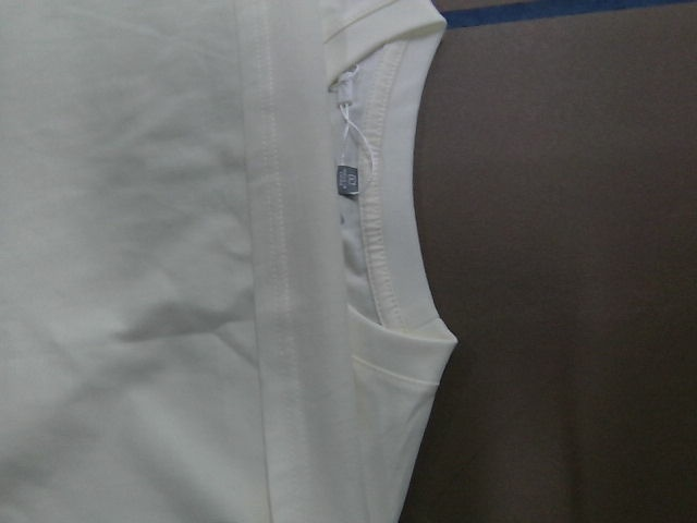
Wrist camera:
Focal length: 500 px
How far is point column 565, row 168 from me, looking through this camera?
Around 0.250 m.
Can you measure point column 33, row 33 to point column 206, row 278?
Around 0.187 m.
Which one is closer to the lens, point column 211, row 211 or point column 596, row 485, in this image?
Point column 596, row 485.
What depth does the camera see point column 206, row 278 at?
Around 0.265 m.
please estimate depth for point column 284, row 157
Around 0.264 m.
